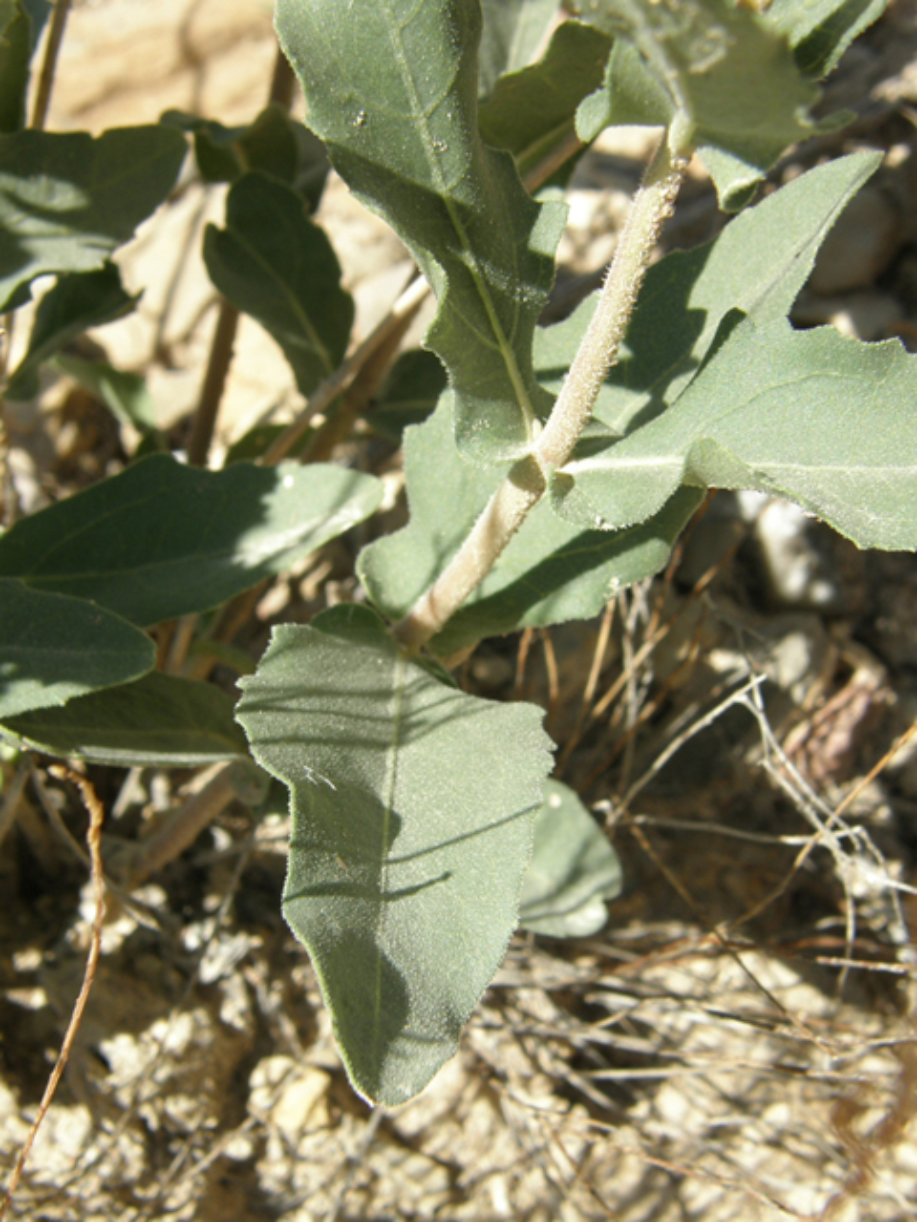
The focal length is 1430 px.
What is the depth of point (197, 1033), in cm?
25.6
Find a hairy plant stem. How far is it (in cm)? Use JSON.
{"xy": [562, 413], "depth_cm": 16.8}
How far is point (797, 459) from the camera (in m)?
0.155
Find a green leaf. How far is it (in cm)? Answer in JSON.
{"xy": [394, 835], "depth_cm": 17.3}
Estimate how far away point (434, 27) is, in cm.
15.8
